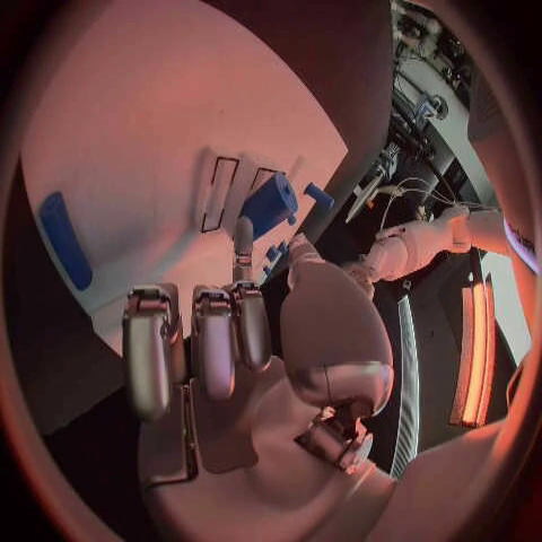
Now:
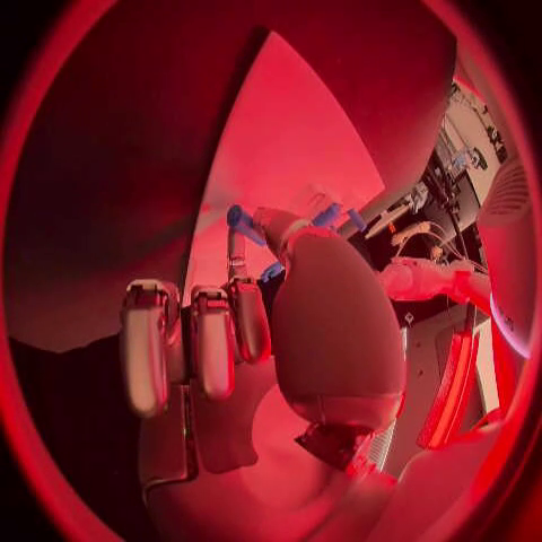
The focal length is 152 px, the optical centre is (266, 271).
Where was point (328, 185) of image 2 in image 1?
[244, 152]
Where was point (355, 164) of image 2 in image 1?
[278, 103]
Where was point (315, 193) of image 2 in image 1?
[213, 168]
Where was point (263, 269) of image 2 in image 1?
hidden
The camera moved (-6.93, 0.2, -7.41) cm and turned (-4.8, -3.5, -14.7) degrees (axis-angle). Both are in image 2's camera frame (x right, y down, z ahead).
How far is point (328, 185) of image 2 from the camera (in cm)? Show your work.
Match in image 1: (244, 152)
Lens distortion: too large to triangulate
Estimated depth ≈ 17.5 cm
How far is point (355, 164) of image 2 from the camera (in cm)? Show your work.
Match in image 1: (278, 103)
Lens distortion: too large to triangulate
Estimated depth ≈ 15.4 cm
